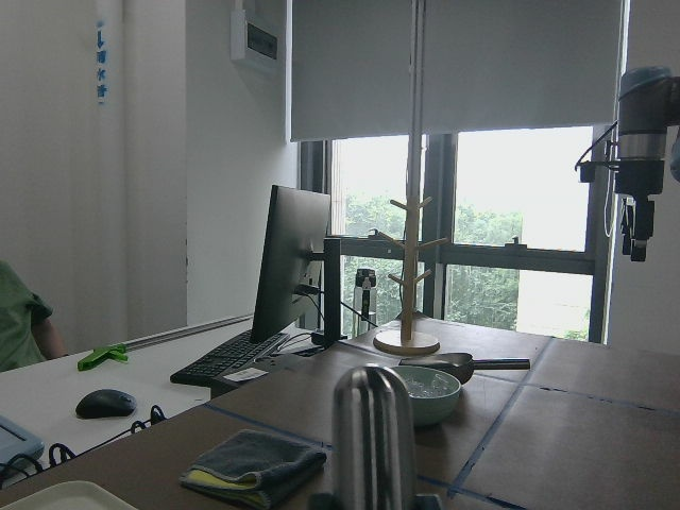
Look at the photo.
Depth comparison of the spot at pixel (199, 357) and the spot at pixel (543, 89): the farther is the spot at pixel (543, 89).
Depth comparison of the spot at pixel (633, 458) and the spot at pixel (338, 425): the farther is the spot at pixel (633, 458).
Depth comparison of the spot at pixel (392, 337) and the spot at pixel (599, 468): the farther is the spot at pixel (392, 337).
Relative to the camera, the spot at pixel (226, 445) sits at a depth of 24.2 inches.
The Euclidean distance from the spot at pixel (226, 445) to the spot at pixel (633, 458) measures 20.5 inches.
